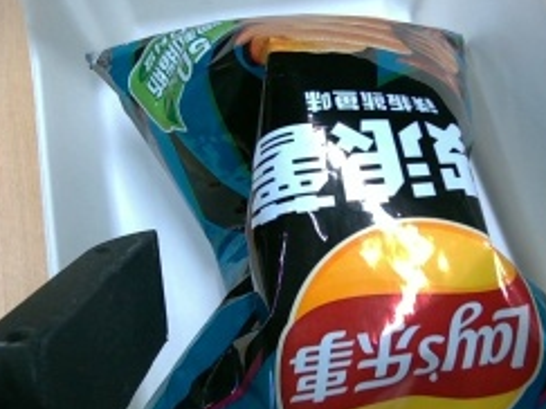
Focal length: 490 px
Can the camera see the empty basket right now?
No.

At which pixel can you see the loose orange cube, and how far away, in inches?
Not visible.

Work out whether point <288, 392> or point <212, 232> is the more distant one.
Point <212, 232>.

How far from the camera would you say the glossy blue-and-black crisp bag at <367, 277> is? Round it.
4 in.

